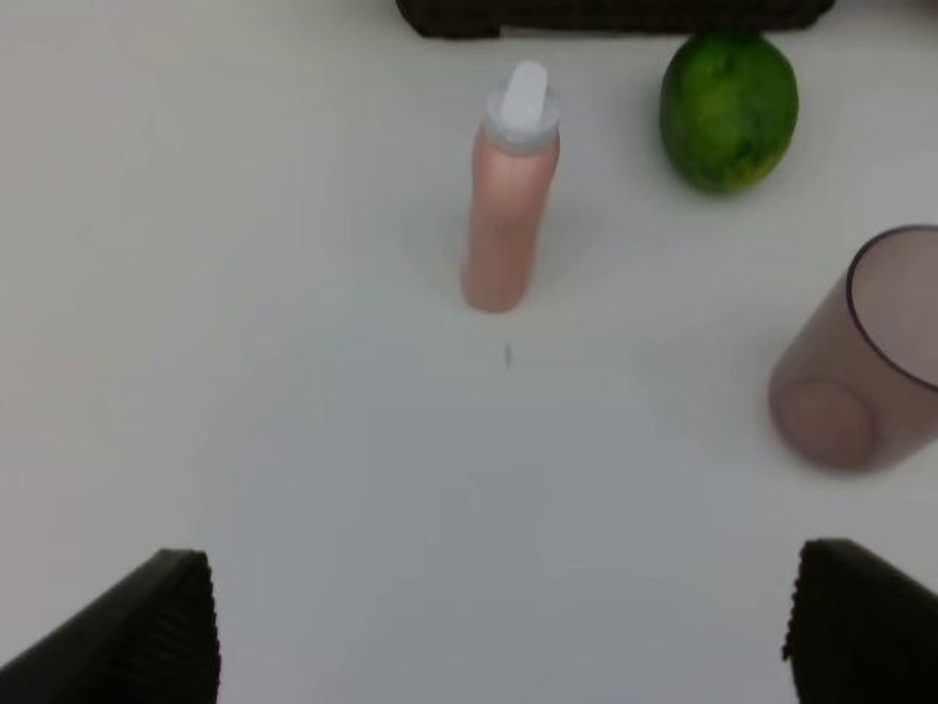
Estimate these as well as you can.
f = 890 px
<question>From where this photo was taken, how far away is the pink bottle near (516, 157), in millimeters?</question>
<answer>Maybe 316 millimeters.</answer>
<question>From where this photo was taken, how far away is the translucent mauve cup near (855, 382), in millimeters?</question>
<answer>Maybe 305 millimeters.</answer>
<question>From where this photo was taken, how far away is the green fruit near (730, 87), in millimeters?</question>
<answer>Maybe 392 millimeters.</answer>
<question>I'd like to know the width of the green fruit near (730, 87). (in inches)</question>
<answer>I'd estimate 2.5 inches.</answer>
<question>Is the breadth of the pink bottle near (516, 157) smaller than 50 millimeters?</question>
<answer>Yes.</answer>
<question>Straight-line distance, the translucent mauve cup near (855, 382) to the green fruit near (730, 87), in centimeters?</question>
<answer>Estimated: 15.5 centimeters.</answer>
